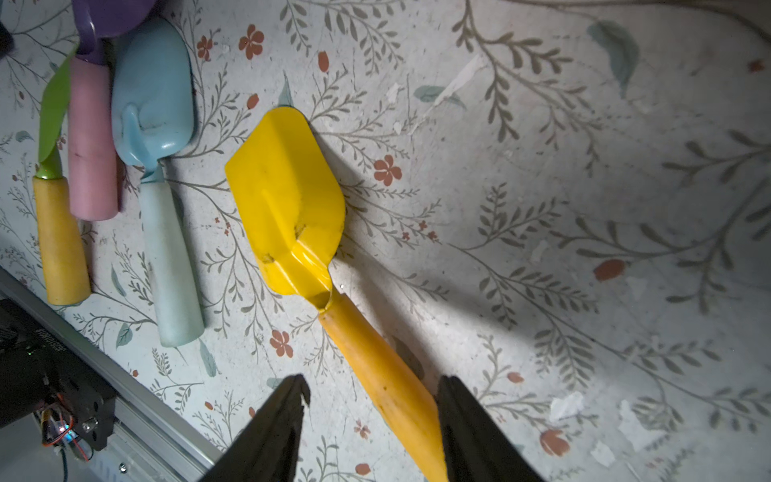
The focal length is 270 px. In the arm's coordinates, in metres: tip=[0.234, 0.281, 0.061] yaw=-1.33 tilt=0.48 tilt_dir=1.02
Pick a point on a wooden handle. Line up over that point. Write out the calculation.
Wooden handle: pixel (402, 400)
Spot straight below the gripper: (409, 324)
Error right in the picture ≈ 0.003 m
Error up in the picture ≈ -0.021 m
Picture right, in the arm's axes = (cos(yaw), sin(yaw)) = (cos(-1.33), sin(-1.33)) = (0.238, -0.971)
Picture up, in the arm's axes = (-sin(yaw), cos(yaw)) = (0.971, 0.238)
Move = error right * picture right + error up * picture up = 0.003 * (0.238, -0.971) + (-0.021) * (0.971, 0.238) = (-0.020, -0.008) m
New position = tip + move = (0.234, 0.281) + (-0.020, -0.008) = (0.214, 0.273) m
Distance to move = sqrt((-0.020)^2 + (-0.008)^2) = 0.022 m
Already lined up (within 0.02 m)? 0.022 >= 0.02, so no
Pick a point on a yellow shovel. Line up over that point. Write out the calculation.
Yellow shovel: pixel (287, 195)
Spot straight below the gripper: (409, 324)
Error right in the picture ≈ -0.053 m
Error up in the picture ≈ 0.064 m
Picture right, in the arm's axes = (cos(yaw), sin(yaw)) = (cos(-1.33), sin(-1.33)) = (0.238, -0.971)
Picture up, in the arm's axes = (-sin(yaw), cos(yaw)) = (0.971, 0.238)
Move = error right * picture right + error up * picture up = -0.053 * (0.238, -0.971) + 0.064 * (0.971, 0.238) = (0.050, 0.067) m
New position = tip + move = (0.234, 0.281) + (0.050, 0.067) = (0.284, 0.348) m
Distance to move = sqrt(0.050^2 + 0.067^2) = 0.084 m
Already lined up (within 0.02 m)? 0.084 >= 0.02, so no
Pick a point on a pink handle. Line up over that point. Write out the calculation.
Pink handle: pixel (92, 159)
Spot straight below the gripper: (409, 324)
Error right in the picture ≈ -0.218 m
Error up in the picture ≈ 0.085 m
Picture right, in the arm's axes = (cos(yaw), sin(yaw)) = (cos(-1.33), sin(-1.33)) = (0.238, -0.971)
Picture up, in the arm's axes = (-sin(yaw), cos(yaw)) = (0.971, 0.238)
Move = error right * picture right + error up * picture up = -0.218 * (0.238, -0.971) + 0.085 * (0.971, 0.238) = (0.031, 0.232) m
New position = tip + move = (0.234, 0.281) + (0.031, 0.232) = (0.265, 0.513) m
Distance to move = sqrt(0.031^2 + 0.232^2) = 0.234 m
Already lined up (within 0.02 m)? 0.234 >= 0.02, so no
